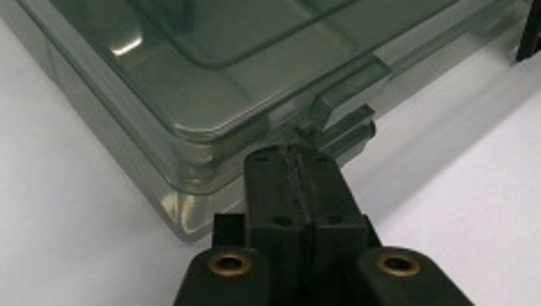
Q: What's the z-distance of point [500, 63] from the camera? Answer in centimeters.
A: I'd estimate 19.5 cm.
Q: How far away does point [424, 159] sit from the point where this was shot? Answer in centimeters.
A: That's 16.0 cm.
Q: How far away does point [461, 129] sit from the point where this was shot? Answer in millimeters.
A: Approximately 171 mm.
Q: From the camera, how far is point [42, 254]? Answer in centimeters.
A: It's roughly 12.0 cm from the lens.
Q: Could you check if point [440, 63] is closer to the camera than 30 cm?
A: yep
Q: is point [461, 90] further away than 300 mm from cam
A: nope
